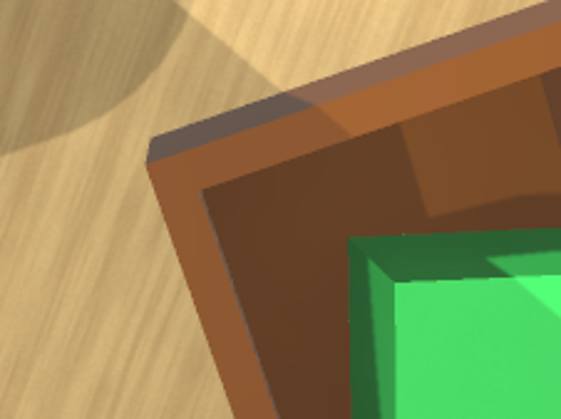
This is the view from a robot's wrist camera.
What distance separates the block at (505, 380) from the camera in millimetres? Approximately 168 mm.
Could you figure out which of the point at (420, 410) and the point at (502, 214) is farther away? The point at (502, 214).
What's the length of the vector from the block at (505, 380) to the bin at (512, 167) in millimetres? Approximately 54 mm.
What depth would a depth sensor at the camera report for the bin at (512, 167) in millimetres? Approximately 208 mm.
